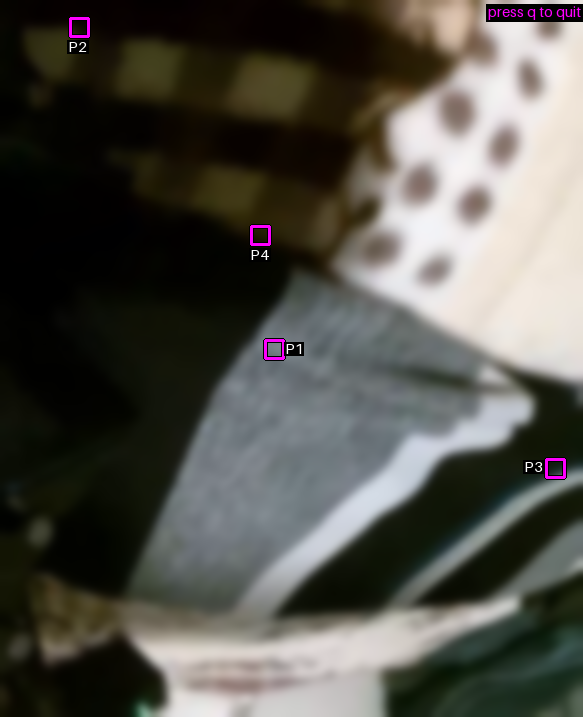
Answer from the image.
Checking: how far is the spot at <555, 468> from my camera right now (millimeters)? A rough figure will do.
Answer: 180
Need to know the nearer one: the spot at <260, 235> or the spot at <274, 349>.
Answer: spot at <260, 235>
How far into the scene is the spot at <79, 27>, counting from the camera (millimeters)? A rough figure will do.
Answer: 59
